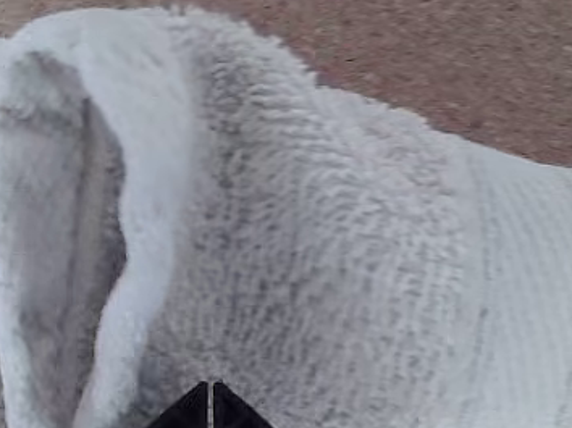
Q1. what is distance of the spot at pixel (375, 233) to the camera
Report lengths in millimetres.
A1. 158

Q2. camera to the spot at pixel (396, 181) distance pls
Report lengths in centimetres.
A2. 15.9

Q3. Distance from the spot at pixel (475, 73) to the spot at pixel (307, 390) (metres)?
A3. 0.071

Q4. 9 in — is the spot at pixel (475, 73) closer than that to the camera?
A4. Yes

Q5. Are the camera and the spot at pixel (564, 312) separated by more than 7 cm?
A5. Yes

